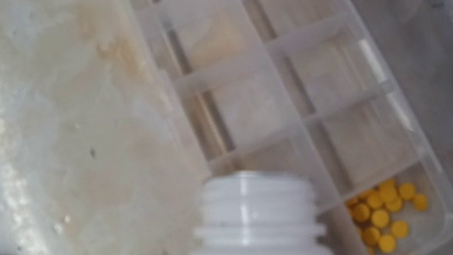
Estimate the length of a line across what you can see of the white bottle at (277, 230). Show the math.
Actual size ~ 2.7 cm
Edges: (196, 230), (324, 230)
Size in pixels = 324 - 196 = 128 px
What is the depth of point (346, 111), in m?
0.141
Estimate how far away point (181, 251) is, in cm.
12.4
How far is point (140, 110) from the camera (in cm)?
13.5
